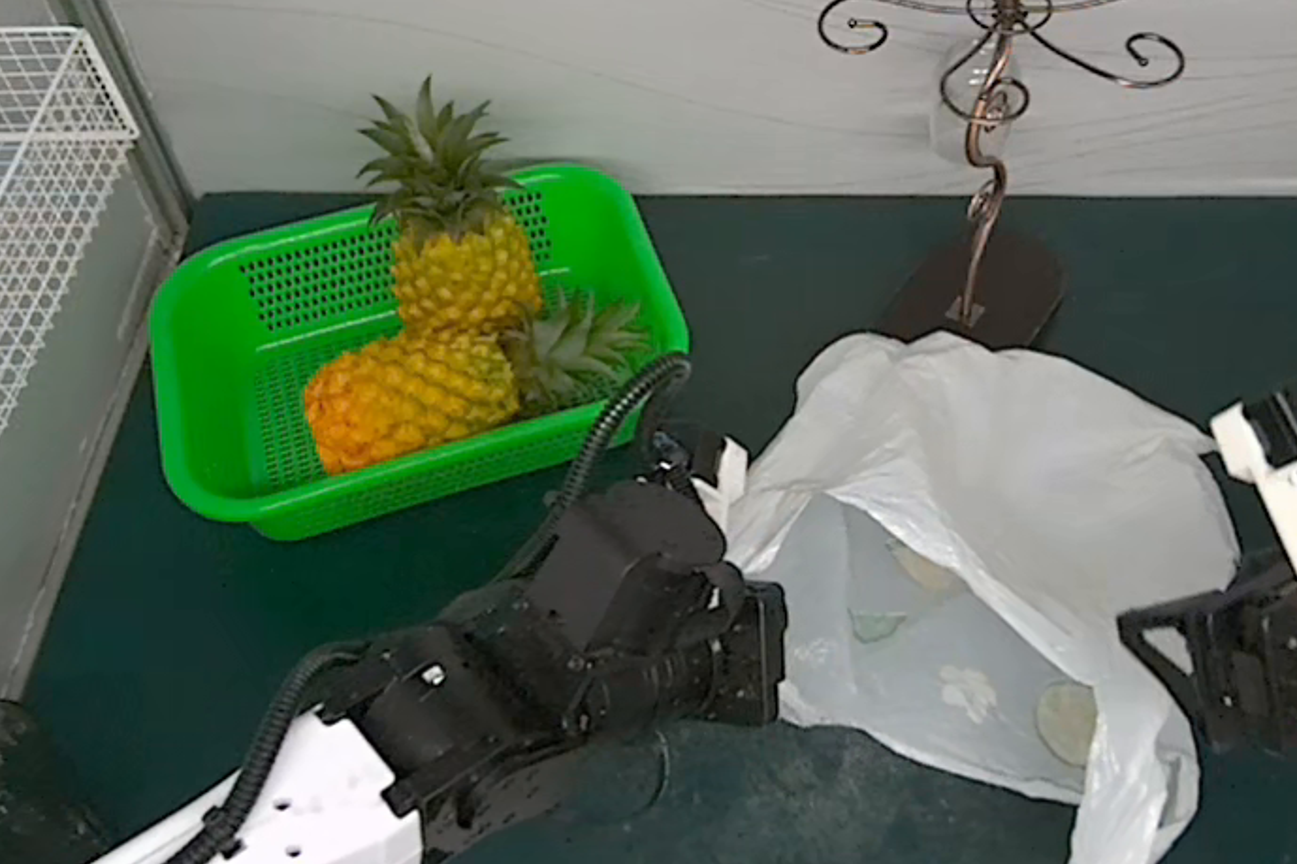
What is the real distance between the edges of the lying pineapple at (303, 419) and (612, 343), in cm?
22.3
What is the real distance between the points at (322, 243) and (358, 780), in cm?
67.0
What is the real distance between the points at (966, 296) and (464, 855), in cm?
68.7
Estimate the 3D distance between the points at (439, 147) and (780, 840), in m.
0.522
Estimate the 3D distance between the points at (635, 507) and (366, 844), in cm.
16.5
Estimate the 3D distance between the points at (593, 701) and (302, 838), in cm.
13.4
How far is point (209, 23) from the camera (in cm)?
111.0
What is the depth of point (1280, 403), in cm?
55.2
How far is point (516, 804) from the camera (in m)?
0.544
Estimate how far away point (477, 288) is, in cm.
103.2
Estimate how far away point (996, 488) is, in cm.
91.6
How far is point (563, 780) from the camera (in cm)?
56.6
